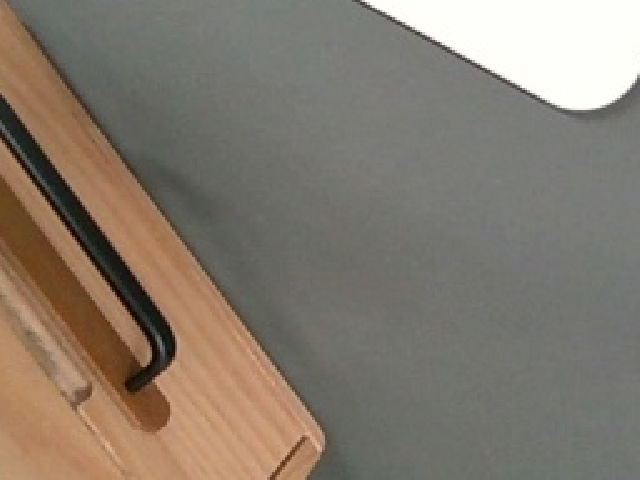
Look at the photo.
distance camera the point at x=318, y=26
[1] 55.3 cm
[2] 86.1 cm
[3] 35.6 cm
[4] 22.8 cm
[1] 55.3 cm
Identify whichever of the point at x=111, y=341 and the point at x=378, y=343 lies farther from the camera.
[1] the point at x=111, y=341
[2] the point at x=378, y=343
[2] the point at x=378, y=343
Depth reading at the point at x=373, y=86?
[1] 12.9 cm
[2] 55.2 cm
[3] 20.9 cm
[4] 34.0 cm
[2] 55.2 cm
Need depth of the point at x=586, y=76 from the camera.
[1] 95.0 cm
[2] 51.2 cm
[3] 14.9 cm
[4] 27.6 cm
[2] 51.2 cm
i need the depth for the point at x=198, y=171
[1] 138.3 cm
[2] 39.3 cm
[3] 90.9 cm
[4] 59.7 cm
[4] 59.7 cm
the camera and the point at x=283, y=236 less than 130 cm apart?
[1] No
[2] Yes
[2] Yes
